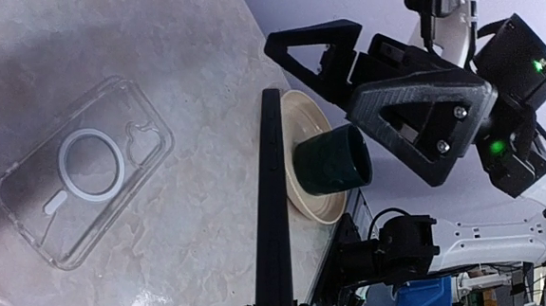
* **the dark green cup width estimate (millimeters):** 80
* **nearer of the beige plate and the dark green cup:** dark green cup
